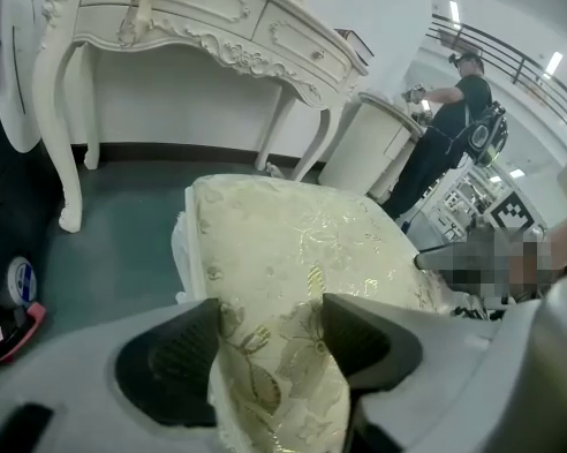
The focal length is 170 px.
Estimate how far the spot at pixel x=172, y=107 lies from the spot at pixel x=300, y=142 in the physical scene. Give it in millimetres. Answer in a sentence. The spot at pixel x=172, y=107 lies at a distance from the spot at pixel x=300, y=142 of about 904 mm.
Tell me which of the spot at pixel x=358, y=180 and the spot at pixel x=129, y=276 is more distant from the lens. Answer in a sentence. Depth comparison of the spot at pixel x=358, y=180 and the spot at pixel x=129, y=276: the farther is the spot at pixel x=358, y=180.
Would the spot at pixel x=426, y=226 be more than 2000 mm from the camera in this shot? Write 1 for yes and 0 for no. 1
What is the distance between the spot at pixel x=129, y=276 and the spot at pixel x=426, y=226, measured point to point? Give it in millimetres. Answer in a sentence. distance from the spot at pixel x=129, y=276 to the spot at pixel x=426, y=226 is roughly 3343 mm
From where this photo was taken, how far away is the spot at pixel x=197, y=88? Give it in millimetres. Answer in a sentence. From the lens, the spot at pixel x=197, y=88 is about 604 mm away.
Say the depth of the spot at pixel x=172, y=107. Give it in millimetres. Answer in a sentence. The camera depth at the spot at pixel x=172, y=107 is 606 mm.
